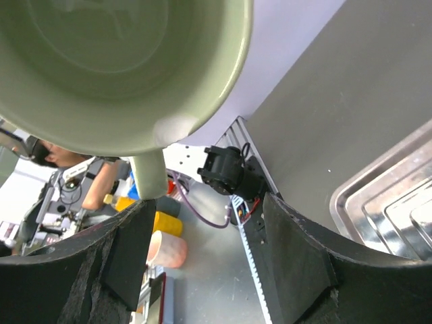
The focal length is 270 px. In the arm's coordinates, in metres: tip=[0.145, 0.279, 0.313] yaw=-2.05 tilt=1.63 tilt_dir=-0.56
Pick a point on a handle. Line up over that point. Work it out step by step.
Handle: pixel (150, 172)
Going straight down, the gripper lands at: (430, 308)
Offset right in the picture ≈ 0.012 m (measured parallel to the ground, though from here the point appears left of the landing spot)
Offset up in the picture ≈ -0.012 m (measured parallel to the ground, though from here the point appears above the landing spot)
Picture right, in the arm's axes = (cos(yaw), sin(yaw)) = (cos(-2.05), sin(-2.05)) = (-0.461, -0.887)
Picture up, in the arm's axes = (-sin(yaw), cos(yaw)) = (0.887, -0.461)
Move = offset right × picture right + offset up × picture up = 0.012 × (-0.461, -0.887) + (-0.012) × (0.887, -0.461) = (-0.016, -0.005) m
New position = tip + move = (0.145, 0.279) + (-0.016, -0.005) = (0.129, 0.274) m
Length of the move = √((-0.016)² + (-0.005)²) = 0.017 m
Lined up to begin with (within 0.02 m)? 0.017 < 0.02, so yes
